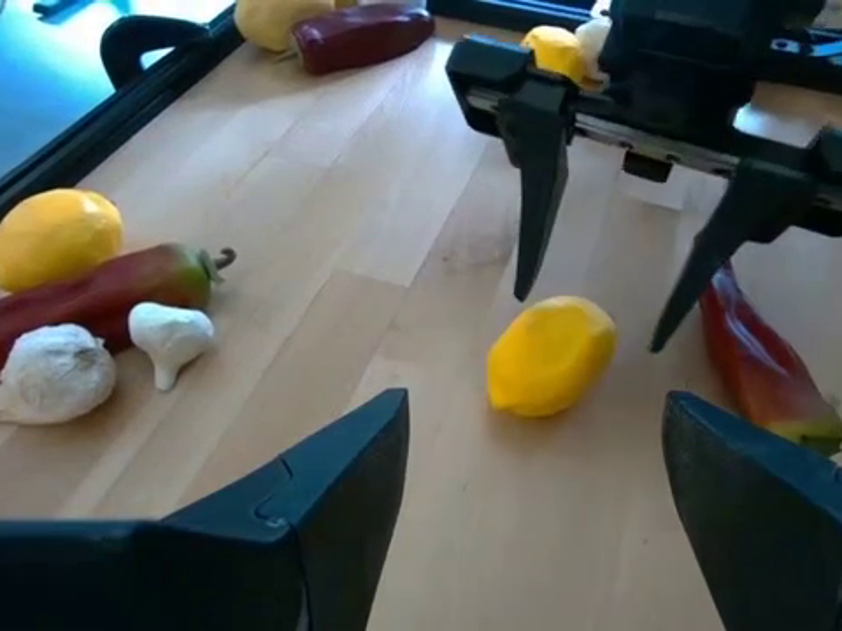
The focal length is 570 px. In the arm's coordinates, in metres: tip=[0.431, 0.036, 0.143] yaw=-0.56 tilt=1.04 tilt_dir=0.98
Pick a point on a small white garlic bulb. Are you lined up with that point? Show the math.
Small white garlic bulb: pixel (172, 332)
Spot straight below the gripper: (486, 607)
Gap right in the picture ≈ -0.149 m
Gap up in the picture ≈ 0.113 m
Picture right, in the arm's axes = (cos(yaw), sin(yaw)) = (cos(-0.56), sin(-0.56)) = (0.847, -0.531)
Picture up, in the arm's axes = (-sin(yaw), cos(yaw)) = (0.531, 0.847)
Move = gap right × picture right + gap up × picture up = -0.149 × (0.847, -0.531) + 0.113 × (0.531, 0.847) = (-0.066, 0.175) m
Target = tip + move = (0.431, 0.036) + (-0.066, 0.175) = (0.365, 0.211) m
Length of the move = √((-0.066)² + 0.175²) = 0.187 m
Lined up (within 0.02 m)? 0.187 ≥ 0.02, so no
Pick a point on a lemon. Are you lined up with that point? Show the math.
Lemon: pixel (58, 235)
Spot straight below the gripper: (486, 607)
Gap right in the picture ≈ -0.219 m
Gap up in the picture ≈ 0.163 m
Picture right, in the arm's axes = (cos(yaw), sin(yaw)) = (cos(-0.56), sin(-0.56)) = (0.847, -0.531)
Picture up, in the arm's axes = (-sin(yaw), cos(yaw)) = (0.531, 0.847)
Move = gap right × picture right + gap up × picture up = -0.219 × (0.847, -0.531) + 0.163 × (0.531, 0.847) = (-0.099, 0.254) m
Target = tip + move = (0.431, 0.036) + (-0.099, 0.254) = (0.332, 0.290) m
Length of the move = √((-0.099)² + 0.254²) = 0.273 m
Lined up (within 0.02 m)? 0.273 ≥ 0.02, so no
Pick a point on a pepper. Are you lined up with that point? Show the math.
Pepper: pixel (756, 360)
Spot straight below the gripper: (486, 607)
Gap right in the picture ≈ 0.127 m
Gap up in the picture ≈ 0.100 m
Picture right, in the arm's axes = (cos(yaw), sin(yaw)) = (cos(-0.56), sin(-0.56)) = (0.847, -0.531)
Picture up, in the arm's axes = (-sin(yaw), cos(yaw)) = (0.531, 0.847)
Move = gap right × picture right + gap up × picture up = 0.127 × (0.847, -0.531) + 0.100 × (0.531, 0.847) = (0.161, 0.017) m
Target = tip + move = (0.431, 0.036) + (0.161, 0.017) = (0.592, 0.053) m
Length of the move = √(0.161² + 0.017²) = 0.162 m
Lined up (within 0.02 m)? 0.162 ≥ 0.02, so no
